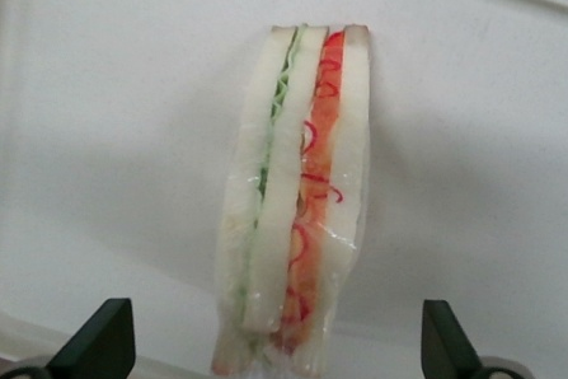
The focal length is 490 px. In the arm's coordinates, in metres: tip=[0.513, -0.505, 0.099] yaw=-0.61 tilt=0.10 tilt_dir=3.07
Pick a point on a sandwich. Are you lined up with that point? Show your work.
Sandwich: at (296, 206)
Going straight down, the gripper lands at: (282, 307)
Error right in the picture ≈ 0.003 m
Error up in the picture ≈ 0.029 m
Picture right, in the arm's axes = (cos(yaw), sin(yaw)) = (cos(-0.61), sin(-0.61)) = (0.820, -0.573)
Picture up, in the arm's axes = (-sin(yaw), cos(yaw)) = (0.573, 0.820)
Move = error right × picture right + error up × picture up = 0.003 × (0.820, -0.573) + 0.029 × (0.573, 0.820) = (0.019, 0.022) m
New position = tip + move = (0.513, -0.505) + (0.019, 0.022) = (0.532, -0.483) m
Distance to move = √(0.019² + 0.022²) = 0.029 m
Lined up (within 0.02 m)? 0.029 ≥ 0.02, so no
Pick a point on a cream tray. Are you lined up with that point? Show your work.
Cream tray: at (101, 92)
Going straight down, the gripper lands at: (282, 307)
Error right in the picture ≈ -0.104 m
Error up in the picture ≈ 0.063 m
Picture right, in the arm's axes = (cos(yaw), sin(yaw)) = (cos(-0.61), sin(-0.61)) = (0.820, -0.573)
Picture up, in the arm's axes = (-sin(yaw), cos(yaw)) = (0.573, 0.820)
Move = error right × picture right + error up × picture up = -0.104 × (0.820, -0.573) + 0.063 × (0.573, 0.820) = (-0.049, 0.111) m
New position = tip + move = (0.513, -0.505) + (-0.049, 0.111) = (0.464, -0.394) m
Distance to move = √((-0.049)² + 0.111²) = 0.121 m
Lined up (within 0.02 m)? 0.121 ≥ 0.02, so no
